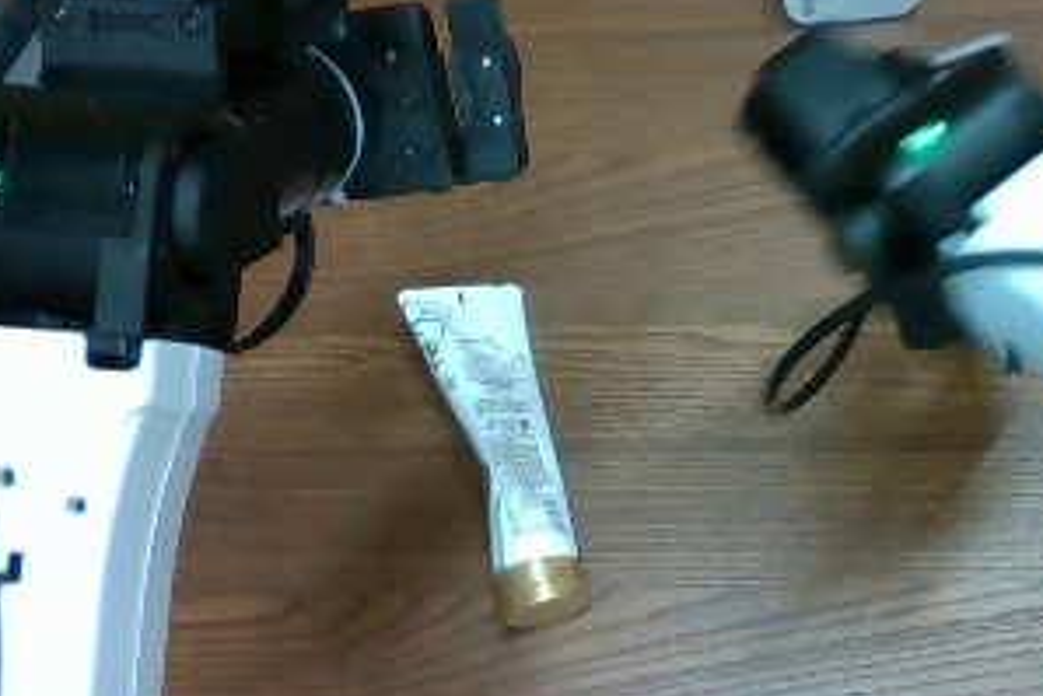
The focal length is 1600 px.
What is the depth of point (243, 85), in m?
0.472
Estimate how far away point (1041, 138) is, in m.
0.546
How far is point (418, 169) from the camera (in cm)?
56.6
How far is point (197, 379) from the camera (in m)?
0.415
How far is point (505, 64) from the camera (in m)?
0.572
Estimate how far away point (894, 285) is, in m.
0.587
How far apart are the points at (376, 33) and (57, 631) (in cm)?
24.9
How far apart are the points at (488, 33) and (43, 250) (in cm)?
22.3
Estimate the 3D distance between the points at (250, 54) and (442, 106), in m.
0.074
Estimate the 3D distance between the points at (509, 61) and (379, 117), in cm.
5.1
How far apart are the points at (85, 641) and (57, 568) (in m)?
0.019
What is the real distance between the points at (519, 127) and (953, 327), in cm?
24.6
